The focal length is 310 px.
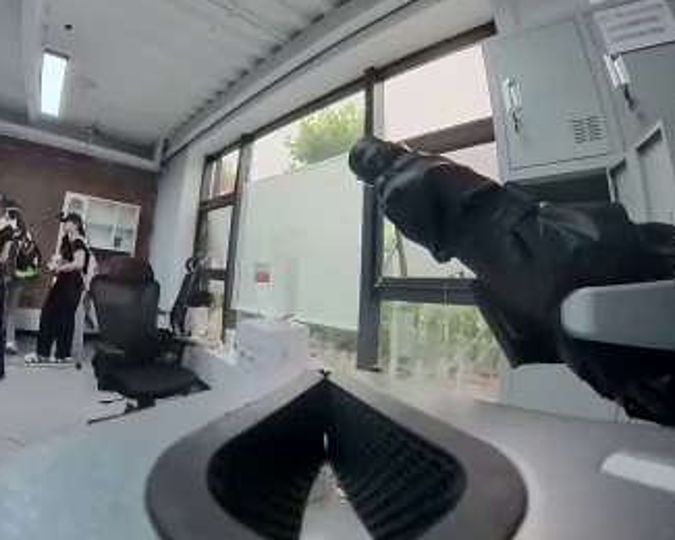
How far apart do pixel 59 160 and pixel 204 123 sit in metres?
2.13

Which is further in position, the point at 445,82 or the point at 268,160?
the point at 268,160

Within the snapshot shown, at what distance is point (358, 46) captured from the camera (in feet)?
5.60

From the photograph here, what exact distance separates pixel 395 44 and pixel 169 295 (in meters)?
3.54

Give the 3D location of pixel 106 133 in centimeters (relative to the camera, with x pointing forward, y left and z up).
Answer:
(342.8, 322.1, 180.0)

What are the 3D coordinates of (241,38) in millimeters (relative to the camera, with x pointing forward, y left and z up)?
(1951, 741, 1790)

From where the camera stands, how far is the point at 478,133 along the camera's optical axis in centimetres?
146.8

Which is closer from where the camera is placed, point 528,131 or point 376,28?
point 528,131

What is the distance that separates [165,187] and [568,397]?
463.3 cm

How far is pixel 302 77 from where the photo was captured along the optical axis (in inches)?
81.09

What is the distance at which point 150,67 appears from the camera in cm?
218.0

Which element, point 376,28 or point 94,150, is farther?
point 94,150

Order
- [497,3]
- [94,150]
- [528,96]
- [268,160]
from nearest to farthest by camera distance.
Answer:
[528,96], [497,3], [268,160], [94,150]

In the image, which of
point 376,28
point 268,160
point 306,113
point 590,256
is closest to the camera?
point 590,256

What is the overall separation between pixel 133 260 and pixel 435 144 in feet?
6.78

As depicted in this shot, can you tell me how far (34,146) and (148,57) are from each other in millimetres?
2318

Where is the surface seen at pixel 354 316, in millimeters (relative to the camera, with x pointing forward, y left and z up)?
(2039, -108, -305)

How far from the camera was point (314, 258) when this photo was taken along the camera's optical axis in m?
2.31

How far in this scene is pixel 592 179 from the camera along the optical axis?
0.65 meters

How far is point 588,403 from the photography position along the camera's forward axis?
24.09 inches

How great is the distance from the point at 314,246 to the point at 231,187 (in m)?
1.61

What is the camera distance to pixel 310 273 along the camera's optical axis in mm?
2332

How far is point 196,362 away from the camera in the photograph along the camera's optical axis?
2.88 metres
